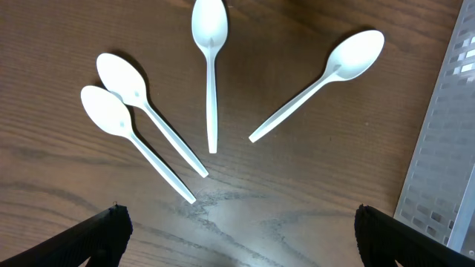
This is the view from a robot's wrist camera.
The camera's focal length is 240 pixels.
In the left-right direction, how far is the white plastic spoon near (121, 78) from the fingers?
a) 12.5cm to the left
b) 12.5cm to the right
a
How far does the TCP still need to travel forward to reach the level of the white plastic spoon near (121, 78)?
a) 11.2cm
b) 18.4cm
b
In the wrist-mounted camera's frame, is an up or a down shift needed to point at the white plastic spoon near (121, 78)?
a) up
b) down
a
